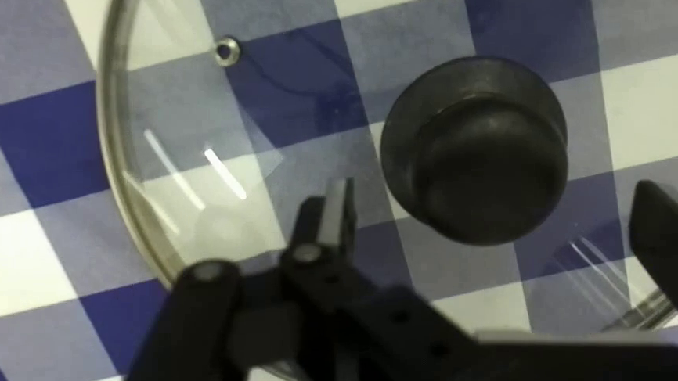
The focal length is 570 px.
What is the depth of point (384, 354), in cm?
8.8
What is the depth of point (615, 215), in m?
0.231
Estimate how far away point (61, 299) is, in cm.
23.4
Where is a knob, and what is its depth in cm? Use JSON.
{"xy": [489, 171], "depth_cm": 15.9}
